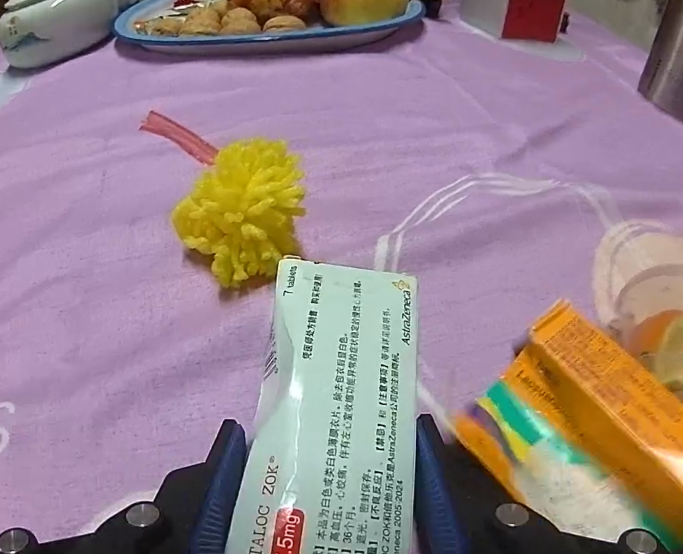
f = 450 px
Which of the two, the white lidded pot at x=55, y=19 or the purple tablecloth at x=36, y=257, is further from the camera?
the white lidded pot
